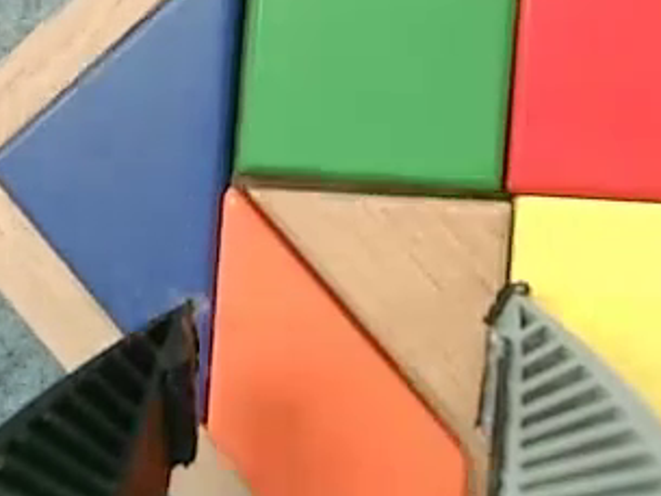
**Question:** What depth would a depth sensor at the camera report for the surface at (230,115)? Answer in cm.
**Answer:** About 13.6 cm.

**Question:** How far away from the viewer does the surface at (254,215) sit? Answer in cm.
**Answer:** About 13.6 cm.

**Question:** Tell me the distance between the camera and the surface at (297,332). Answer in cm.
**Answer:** About 13.6 cm.

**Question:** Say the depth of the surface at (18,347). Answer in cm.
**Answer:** About 14.9 cm.

